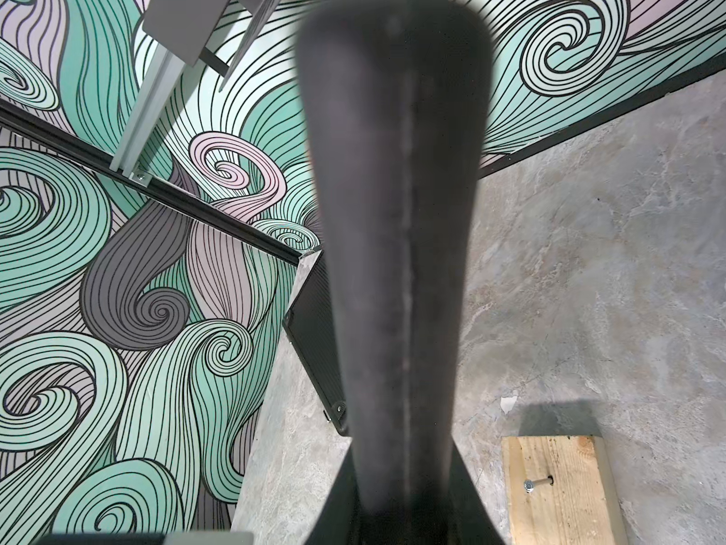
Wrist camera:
Please tell me the depth of the black case near <313, 339> as seen from the camera. (in cm) Return JSON.

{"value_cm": 53.2}

Tell me how far into the scene pixel <209, 308> sits, measured from the camera. (in cm) Return JSON.

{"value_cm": 74.6}

Depth to pixel <689, 487>, please. (in cm) Return JSON.

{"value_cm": 20.2}

Which sits further from the lens, pixel <168, 409> or pixel <76, 71>? Return JSON.

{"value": "pixel <168, 409>"}

Which is farther from the spot the photo was taken from, pixel <634, 452> or pixel <291, 215>? Return JSON.

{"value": "pixel <291, 215>"}

Pixel <629, 527>: less than 40 cm from camera? Return JSON.

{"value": true}

